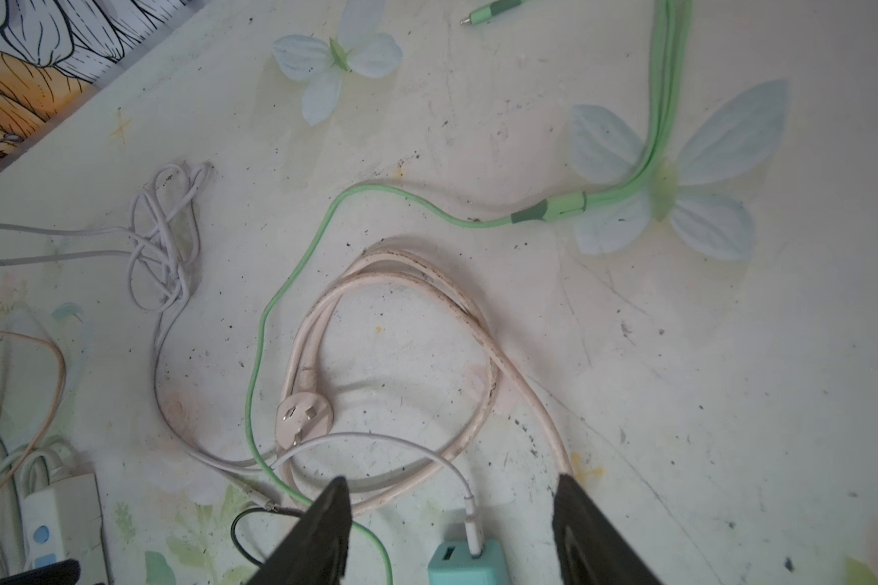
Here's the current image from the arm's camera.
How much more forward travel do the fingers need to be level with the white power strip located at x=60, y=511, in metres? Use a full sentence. The white power strip located at x=60, y=511 lies ahead of the gripper tips, along the gripper axis, by 0.125 metres.
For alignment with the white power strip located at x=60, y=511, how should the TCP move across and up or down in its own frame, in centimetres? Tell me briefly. Shift 33.9 centimetres left and 19.3 centimetres down.
